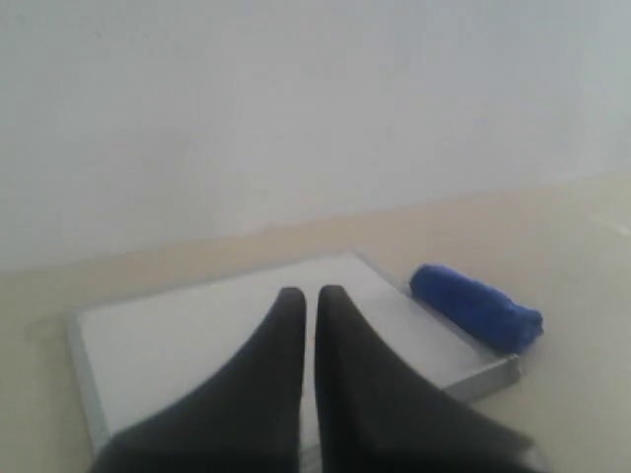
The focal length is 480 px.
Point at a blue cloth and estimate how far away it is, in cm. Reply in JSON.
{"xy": [476, 306], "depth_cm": 57.5}
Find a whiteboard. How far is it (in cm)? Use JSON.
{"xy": [197, 335], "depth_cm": 54.3}
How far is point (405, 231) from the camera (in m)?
0.841
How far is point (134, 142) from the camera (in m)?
0.620
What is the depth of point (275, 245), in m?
0.758
